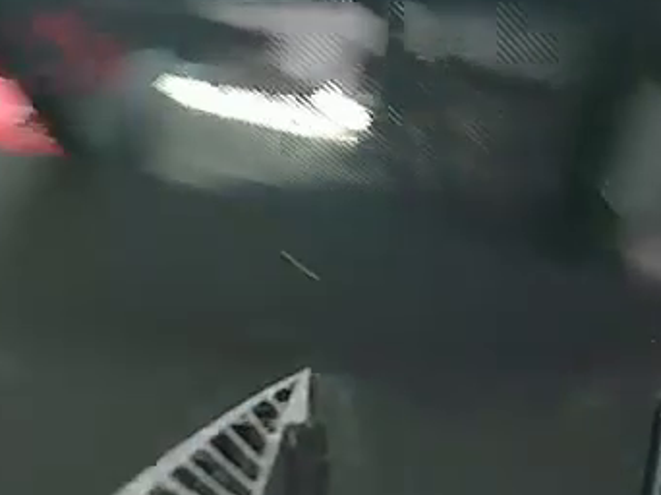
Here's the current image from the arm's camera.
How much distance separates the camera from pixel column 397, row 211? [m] approx. 0.547m
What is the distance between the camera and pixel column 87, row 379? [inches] approx. 18.2in
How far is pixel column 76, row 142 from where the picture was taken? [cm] approx. 64.1cm
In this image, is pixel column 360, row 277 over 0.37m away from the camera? yes
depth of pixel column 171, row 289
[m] approx. 0.513m
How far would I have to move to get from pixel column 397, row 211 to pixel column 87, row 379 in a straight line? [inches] approx. 8.1in
